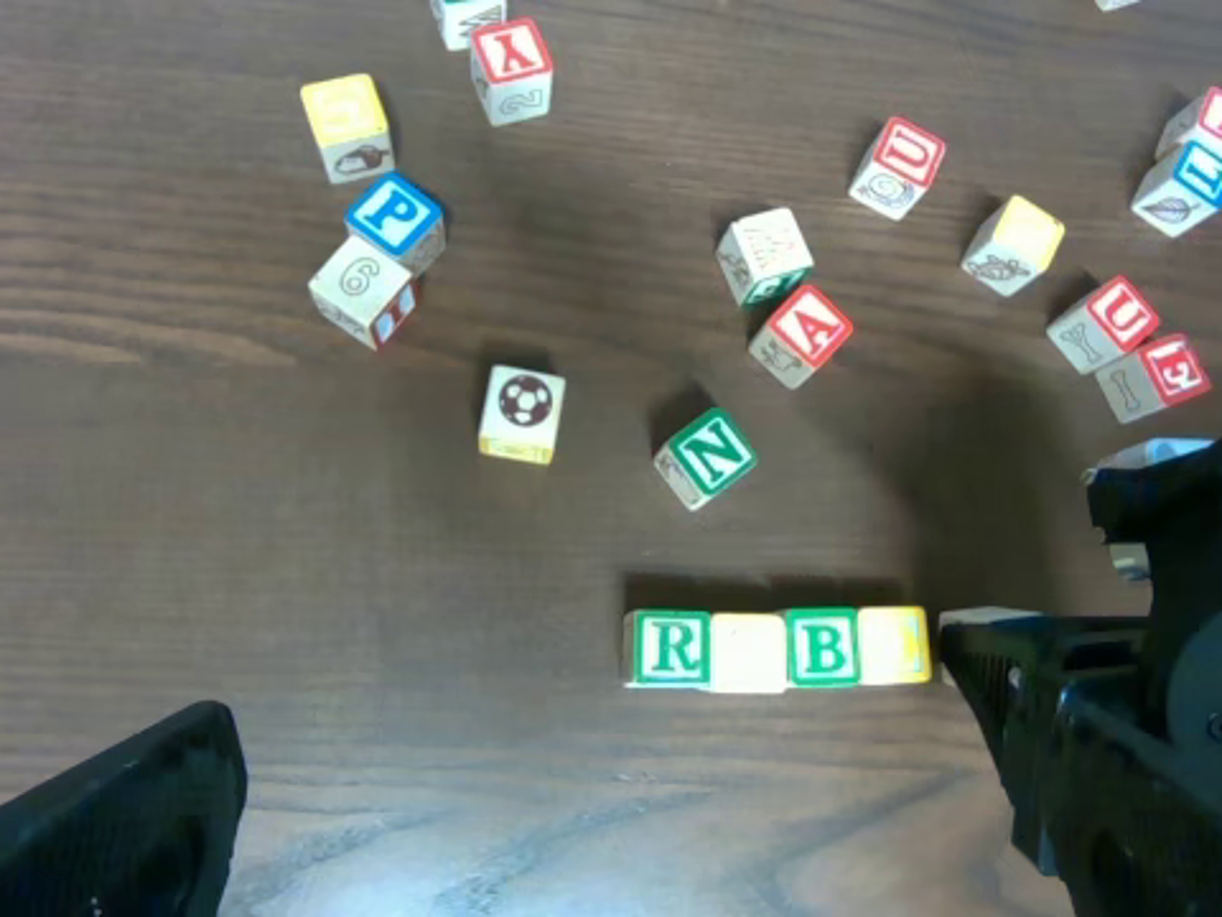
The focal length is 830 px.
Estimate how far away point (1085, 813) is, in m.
0.084
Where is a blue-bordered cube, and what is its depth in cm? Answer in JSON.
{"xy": [393, 217], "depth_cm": 33.9}
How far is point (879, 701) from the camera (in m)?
0.355
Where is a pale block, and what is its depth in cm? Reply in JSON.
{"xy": [512, 67], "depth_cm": 36.6}
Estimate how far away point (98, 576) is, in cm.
31.7
